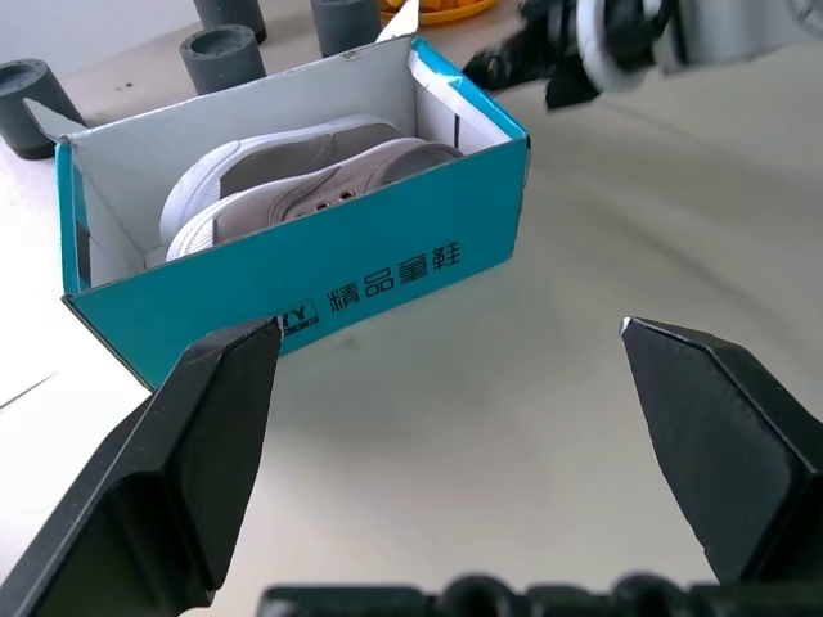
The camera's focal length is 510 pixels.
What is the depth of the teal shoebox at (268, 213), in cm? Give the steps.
Physical span: about 21.5 cm
Edges: (61, 250), (526, 168)
Span in the image = sqrt((526 - 61)^2 + (250 - 168)^2) = 472 px
Depth = focal length * physical span / span in the image = 510 * 21.5 / 472 = 23.2 cm
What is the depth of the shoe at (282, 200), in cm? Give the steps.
Physical span: about 14.8 cm
Edges: (175, 238), (443, 145)
Span in the image = sqrt((443 - 175)^2 + (238 - 145)^2) = 284 px
Depth = focal length * physical span / span in the image = 510 * 14.8 / 284 = 26.6 cm
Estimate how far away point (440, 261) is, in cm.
27.6
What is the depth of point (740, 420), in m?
0.068
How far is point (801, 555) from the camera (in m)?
0.062
